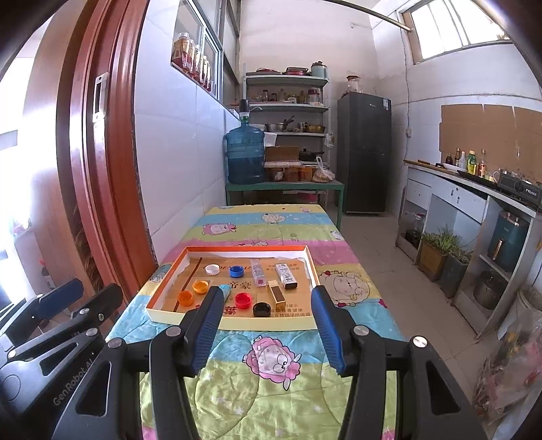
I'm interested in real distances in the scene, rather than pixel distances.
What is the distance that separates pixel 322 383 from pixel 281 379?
55mm

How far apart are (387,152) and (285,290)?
239.5 centimetres

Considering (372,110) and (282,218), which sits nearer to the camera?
(282,218)

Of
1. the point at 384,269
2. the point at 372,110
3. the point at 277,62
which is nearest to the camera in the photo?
the point at 384,269

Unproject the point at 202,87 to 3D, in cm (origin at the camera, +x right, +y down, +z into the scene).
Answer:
(-30.1, -67.7, 73.1)

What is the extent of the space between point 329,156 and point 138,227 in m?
2.327

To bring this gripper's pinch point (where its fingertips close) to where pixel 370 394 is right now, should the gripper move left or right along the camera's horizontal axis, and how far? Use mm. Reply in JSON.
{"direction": "right", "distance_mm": 30}

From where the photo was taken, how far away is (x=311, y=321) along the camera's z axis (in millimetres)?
291

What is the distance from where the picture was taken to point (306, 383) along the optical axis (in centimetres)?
21.4

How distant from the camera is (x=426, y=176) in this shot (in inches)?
43.69

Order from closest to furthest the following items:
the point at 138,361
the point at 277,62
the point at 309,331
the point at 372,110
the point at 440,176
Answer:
the point at 138,361
the point at 309,331
the point at 440,176
the point at 372,110
the point at 277,62

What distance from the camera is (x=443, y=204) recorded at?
1.102 m

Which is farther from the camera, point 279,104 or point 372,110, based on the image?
point 279,104

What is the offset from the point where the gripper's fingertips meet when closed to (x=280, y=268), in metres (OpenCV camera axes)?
(0.024, 0.033, 0.311)

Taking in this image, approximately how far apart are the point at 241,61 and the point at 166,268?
279.2 cm

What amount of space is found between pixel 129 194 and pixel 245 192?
1.851 m

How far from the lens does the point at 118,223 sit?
344 millimetres

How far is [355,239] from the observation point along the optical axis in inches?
69.58

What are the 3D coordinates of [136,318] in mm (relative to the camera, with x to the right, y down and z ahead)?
(-244, 151, 305)

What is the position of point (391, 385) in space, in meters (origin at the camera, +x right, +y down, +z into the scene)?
(0.162, 0.197, 0.185)

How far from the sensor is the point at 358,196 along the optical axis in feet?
7.400

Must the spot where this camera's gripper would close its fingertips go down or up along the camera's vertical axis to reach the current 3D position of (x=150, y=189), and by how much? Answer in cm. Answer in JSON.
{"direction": "up", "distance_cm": 15.2}

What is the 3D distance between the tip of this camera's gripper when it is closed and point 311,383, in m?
0.183

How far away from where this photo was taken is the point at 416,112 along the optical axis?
1539 mm

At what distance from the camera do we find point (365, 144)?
200.8 centimetres

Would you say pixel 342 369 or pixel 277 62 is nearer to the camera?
pixel 342 369

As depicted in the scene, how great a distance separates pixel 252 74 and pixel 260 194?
4.804ft
